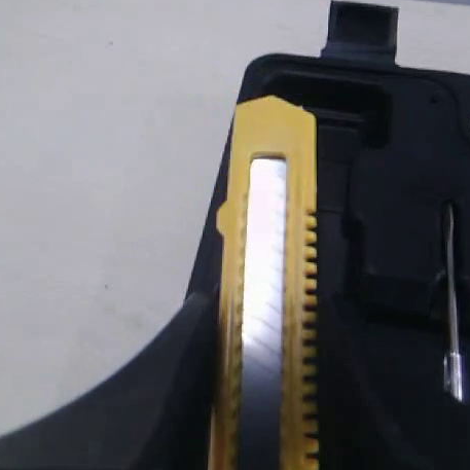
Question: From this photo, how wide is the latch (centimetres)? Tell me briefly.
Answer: 3cm or so.

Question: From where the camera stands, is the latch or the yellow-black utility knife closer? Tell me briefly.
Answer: Pretty sure it's the yellow-black utility knife.

